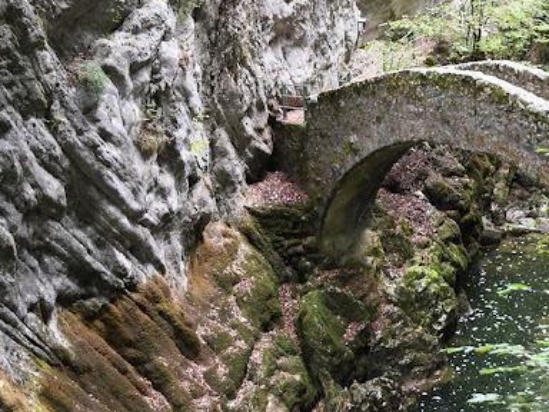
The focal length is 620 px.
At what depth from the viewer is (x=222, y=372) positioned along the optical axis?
9.66m

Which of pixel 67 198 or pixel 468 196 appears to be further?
pixel 468 196

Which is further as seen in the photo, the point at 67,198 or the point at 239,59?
the point at 239,59

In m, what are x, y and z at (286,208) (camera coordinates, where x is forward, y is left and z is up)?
(13.57, -0.28, -0.05)

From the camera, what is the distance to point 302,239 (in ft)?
44.7

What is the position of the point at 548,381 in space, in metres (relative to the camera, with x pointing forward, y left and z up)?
(10.95, -5.08, -3.25)

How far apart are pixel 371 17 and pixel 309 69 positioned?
7.46 m

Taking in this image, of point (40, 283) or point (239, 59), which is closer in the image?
point (40, 283)

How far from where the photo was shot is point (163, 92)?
10.3m

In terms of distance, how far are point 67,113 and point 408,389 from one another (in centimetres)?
798

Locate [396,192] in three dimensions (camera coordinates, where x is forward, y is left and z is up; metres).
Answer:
(16.13, -3.23, 0.36)

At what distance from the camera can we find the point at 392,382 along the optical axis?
1139 cm

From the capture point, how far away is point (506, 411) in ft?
34.8

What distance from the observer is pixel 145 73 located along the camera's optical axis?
9851 mm

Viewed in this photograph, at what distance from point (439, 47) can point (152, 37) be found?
43.1 feet

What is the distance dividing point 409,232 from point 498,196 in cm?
724

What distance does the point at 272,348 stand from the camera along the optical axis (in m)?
10.8

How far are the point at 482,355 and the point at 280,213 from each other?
534 centimetres

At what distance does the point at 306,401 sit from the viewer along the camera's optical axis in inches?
412

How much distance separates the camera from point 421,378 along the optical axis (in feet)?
39.5

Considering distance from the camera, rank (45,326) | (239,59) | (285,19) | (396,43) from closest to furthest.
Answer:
(45,326), (239,59), (285,19), (396,43)

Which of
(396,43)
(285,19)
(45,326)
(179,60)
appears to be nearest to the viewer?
(45,326)

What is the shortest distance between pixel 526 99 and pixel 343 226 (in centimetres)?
591
